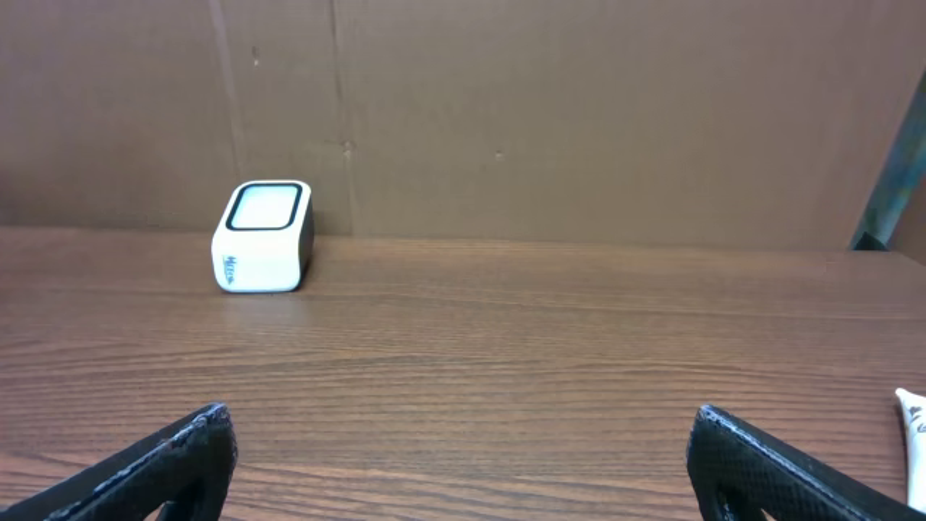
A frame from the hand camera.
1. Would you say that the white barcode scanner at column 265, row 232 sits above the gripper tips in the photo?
Yes
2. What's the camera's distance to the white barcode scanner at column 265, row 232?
~0.490 m
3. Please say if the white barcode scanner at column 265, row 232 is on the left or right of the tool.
Left
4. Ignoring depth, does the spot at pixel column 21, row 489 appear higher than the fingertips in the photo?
No
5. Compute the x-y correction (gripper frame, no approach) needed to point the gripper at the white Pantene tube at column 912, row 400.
Right: 0.329 m / down: 0.163 m
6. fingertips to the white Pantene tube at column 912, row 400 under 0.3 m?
No
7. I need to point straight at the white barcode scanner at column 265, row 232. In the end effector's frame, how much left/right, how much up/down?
Left: 0.205 m / down: 0.107 m
